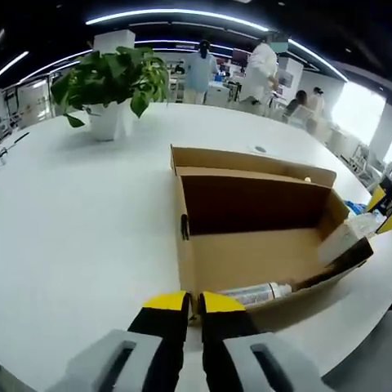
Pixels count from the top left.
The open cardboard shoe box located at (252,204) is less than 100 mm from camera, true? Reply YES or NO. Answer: NO
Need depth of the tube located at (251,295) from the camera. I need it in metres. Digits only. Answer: 0.160
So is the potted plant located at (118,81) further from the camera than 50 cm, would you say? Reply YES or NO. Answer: NO
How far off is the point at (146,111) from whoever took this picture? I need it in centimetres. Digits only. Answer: 72.5
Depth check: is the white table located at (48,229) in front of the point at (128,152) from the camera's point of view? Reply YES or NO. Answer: YES
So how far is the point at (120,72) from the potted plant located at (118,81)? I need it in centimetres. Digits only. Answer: 4.4
